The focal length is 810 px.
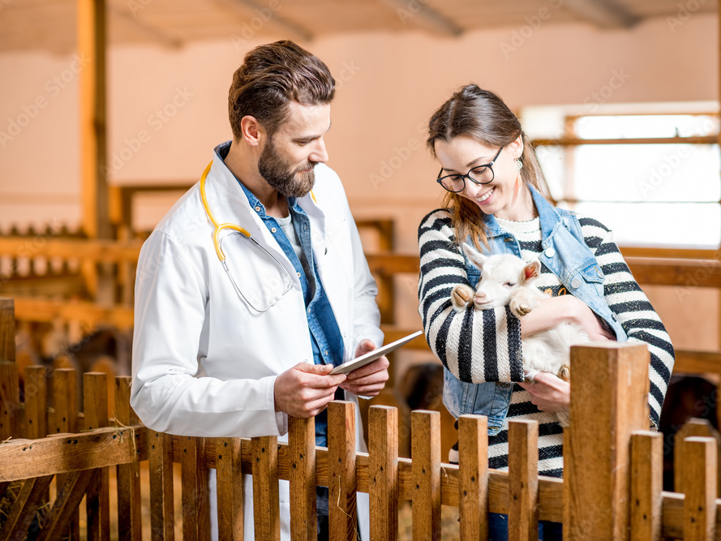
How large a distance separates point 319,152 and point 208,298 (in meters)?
0.40

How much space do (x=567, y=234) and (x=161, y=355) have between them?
2.85 feet

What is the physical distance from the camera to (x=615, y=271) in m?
1.70

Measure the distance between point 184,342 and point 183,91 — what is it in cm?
822

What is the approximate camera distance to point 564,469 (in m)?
1.34

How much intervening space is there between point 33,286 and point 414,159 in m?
3.79

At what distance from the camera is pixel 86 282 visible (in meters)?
6.47

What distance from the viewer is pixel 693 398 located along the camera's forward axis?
4.25 m

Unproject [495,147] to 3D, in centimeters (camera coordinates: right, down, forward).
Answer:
(28, -25, 165)

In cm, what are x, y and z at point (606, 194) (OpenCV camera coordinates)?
(217, -67, 710)

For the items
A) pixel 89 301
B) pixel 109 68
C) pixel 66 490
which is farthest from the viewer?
pixel 109 68

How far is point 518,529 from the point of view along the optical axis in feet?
4.69

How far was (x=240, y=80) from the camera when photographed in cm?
178

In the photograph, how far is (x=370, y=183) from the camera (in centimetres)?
836

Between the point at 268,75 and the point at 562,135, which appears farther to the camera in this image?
the point at 562,135

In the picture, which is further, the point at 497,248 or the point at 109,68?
the point at 109,68

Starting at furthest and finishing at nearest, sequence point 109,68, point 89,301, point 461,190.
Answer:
point 109,68 → point 89,301 → point 461,190

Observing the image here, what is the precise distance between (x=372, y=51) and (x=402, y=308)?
103 inches

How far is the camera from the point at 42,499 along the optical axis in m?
2.07

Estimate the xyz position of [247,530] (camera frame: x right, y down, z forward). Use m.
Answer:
(-0.26, 0.59, 1.84)

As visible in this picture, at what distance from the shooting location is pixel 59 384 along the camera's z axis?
83.8 inches

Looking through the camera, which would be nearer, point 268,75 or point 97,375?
point 268,75

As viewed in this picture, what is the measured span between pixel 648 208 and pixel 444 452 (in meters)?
3.77
